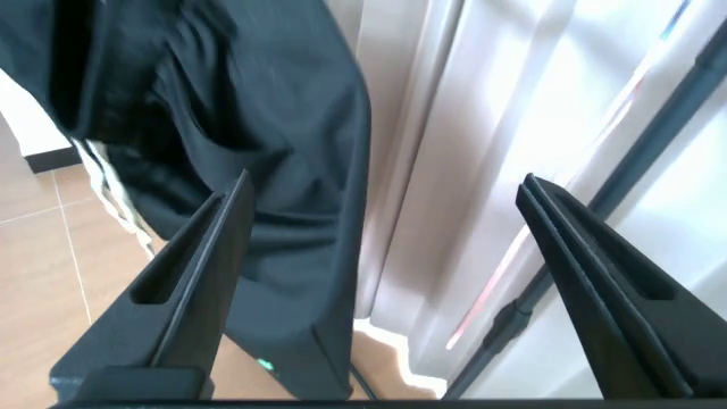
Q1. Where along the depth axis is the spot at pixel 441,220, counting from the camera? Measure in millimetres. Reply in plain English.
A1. Relative to the camera, the spot at pixel 441,220 sits at a depth of 915mm.

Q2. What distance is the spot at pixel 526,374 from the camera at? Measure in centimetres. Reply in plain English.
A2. The spot at pixel 526,374 lies at roughly 80.3cm from the camera.

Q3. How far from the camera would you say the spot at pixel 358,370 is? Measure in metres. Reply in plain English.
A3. The camera sees the spot at pixel 358,370 at a depth of 1.198m.

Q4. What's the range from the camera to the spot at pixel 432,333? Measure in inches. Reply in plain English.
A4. The camera sees the spot at pixel 432,333 at a depth of 40.8in.

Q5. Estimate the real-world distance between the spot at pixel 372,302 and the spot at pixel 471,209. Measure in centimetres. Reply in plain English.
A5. Measured point to point, the spot at pixel 372,302 and the spot at pixel 471,209 are 57.2cm apart.

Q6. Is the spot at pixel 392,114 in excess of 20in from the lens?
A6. Yes

